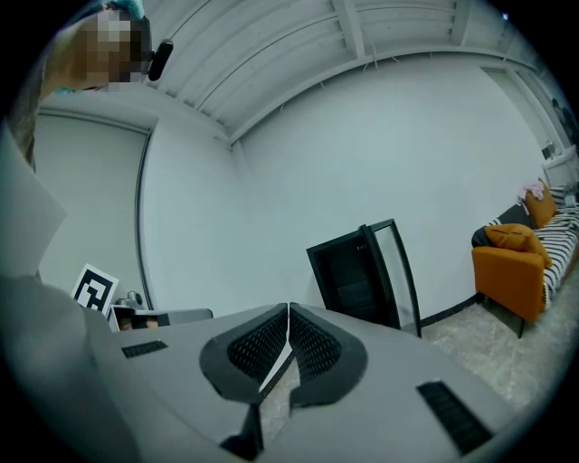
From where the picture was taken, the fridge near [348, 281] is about 99.4 cm away.
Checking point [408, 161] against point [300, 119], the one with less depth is point [408, 161].
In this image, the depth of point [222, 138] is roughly 142.6 cm.
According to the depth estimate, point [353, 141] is 101.5 cm from the camera.
